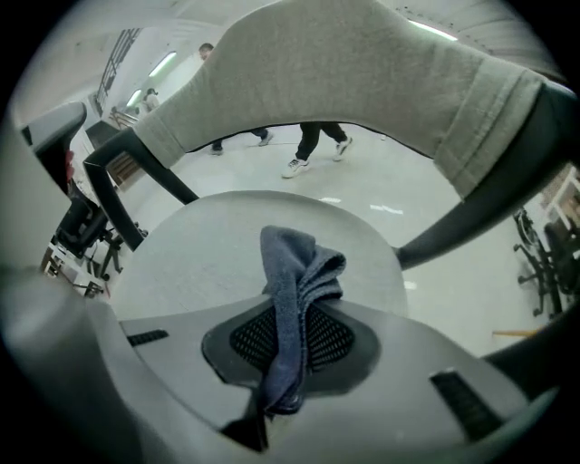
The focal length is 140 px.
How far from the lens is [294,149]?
5.531ft

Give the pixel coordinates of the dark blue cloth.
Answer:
(293,264)

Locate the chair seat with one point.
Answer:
(199, 264)
